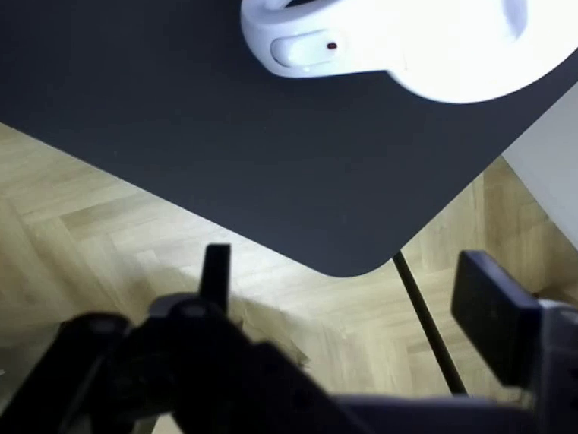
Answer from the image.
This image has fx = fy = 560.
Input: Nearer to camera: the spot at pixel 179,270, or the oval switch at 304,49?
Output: the oval switch at 304,49
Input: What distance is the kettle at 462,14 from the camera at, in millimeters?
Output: 276 mm
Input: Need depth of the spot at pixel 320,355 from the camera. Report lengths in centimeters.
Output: 191.8 cm
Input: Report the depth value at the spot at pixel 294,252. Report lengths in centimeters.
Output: 59.3 cm
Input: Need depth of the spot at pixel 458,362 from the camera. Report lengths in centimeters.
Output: 205.4 cm
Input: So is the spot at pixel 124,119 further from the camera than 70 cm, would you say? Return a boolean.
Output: false
